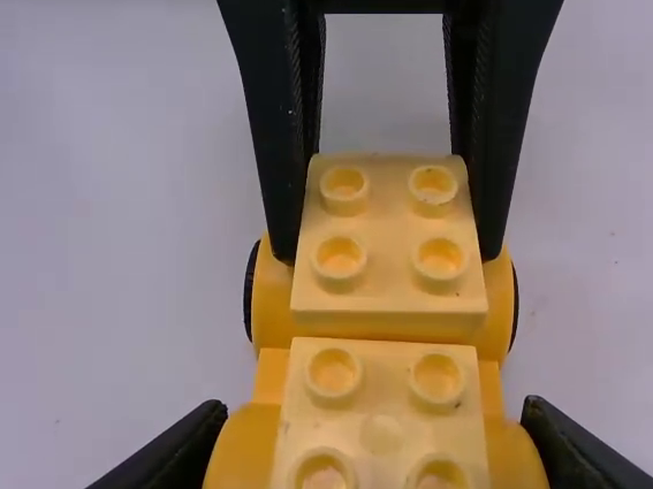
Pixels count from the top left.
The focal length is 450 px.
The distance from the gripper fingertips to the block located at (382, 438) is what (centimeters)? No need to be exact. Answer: 3 centimeters
